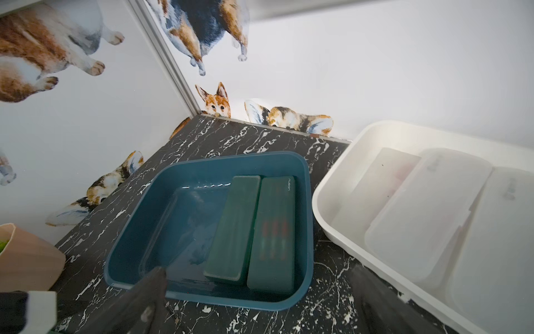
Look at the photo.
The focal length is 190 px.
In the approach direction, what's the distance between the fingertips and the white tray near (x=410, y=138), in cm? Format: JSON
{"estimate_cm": 26.0}
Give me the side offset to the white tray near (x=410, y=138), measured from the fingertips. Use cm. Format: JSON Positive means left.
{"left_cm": -26.8}
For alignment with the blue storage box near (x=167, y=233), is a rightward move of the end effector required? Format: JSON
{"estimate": false}
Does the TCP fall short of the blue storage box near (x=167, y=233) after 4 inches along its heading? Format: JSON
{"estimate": true}
